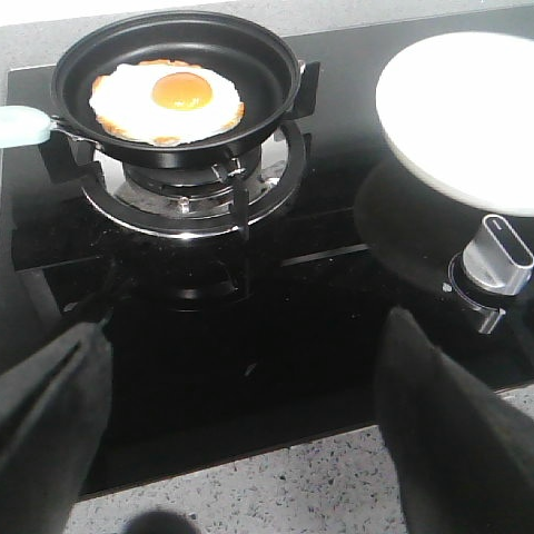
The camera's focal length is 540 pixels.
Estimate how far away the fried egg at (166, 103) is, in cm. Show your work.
True size ≈ 10.2 cm
Opposite edges: (90, 103), (241, 103)
Apparent size = 241 - 90 = 151 px
Distance = focal length × true size / apparent size = 540 × 10.2 / 151 = 36.5 cm
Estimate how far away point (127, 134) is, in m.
0.35
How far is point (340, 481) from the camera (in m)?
0.28
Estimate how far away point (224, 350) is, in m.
0.32
